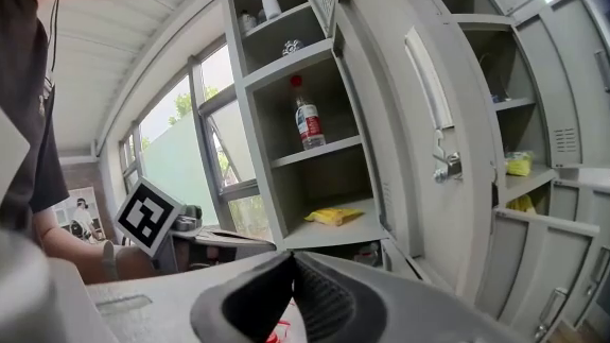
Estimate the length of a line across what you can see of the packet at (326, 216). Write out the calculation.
True span ≈ 15.6 cm
Opposite edges: (307, 216), (360, 216)
Apparent span = 360 - 307 = 53 px
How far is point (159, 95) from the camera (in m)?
1.731
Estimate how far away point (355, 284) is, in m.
0.061
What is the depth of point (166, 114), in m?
1.719
